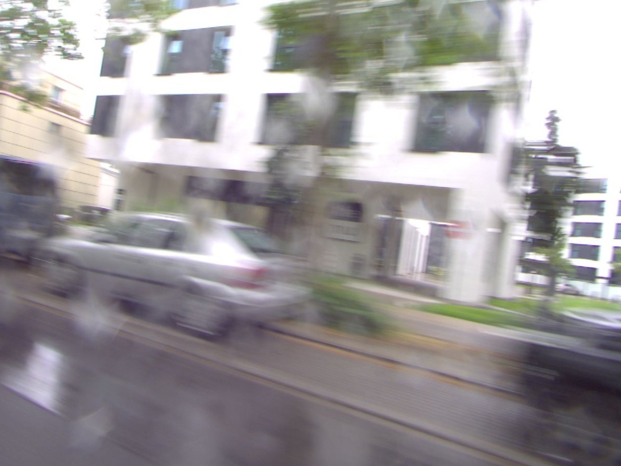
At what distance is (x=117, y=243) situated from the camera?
283 inches

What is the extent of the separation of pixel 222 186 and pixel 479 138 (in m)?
13.0

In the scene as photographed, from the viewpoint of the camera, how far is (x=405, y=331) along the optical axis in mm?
9020

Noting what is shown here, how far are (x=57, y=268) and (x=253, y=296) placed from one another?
3373 mm

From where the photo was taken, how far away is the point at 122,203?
93.4 feet

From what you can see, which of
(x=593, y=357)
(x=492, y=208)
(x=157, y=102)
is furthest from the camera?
(x=157, y=102)

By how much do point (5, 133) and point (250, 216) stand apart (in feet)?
151

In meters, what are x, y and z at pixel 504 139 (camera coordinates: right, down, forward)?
(7.65, -3.58, 21.02)

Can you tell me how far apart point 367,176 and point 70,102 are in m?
27.9

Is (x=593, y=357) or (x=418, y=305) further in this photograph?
(x=418, y=305)

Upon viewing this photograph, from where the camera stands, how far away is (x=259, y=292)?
6.27 m

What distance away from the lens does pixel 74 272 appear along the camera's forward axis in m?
7.19

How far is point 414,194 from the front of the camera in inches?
843

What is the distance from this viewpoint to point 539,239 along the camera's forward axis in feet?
45.4

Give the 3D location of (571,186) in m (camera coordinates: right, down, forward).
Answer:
(6.34, -1.09, 13.14)

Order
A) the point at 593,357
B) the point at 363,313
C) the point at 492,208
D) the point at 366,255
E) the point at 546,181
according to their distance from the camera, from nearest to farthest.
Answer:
the point at 593,357 → the point at 363,313 → the point at 546,181 → the point at 492,208 → the point at 366,255

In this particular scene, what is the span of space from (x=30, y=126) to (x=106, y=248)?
99.1ft

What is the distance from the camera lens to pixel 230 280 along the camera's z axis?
6.09 m

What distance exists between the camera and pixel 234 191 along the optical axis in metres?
25.4

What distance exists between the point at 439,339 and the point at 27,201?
24.9 feet

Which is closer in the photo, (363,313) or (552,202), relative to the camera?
(363,313)

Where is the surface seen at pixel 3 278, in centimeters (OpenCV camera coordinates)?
(-517, 74, 815)

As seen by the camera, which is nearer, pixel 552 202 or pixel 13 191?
pixel 13 191
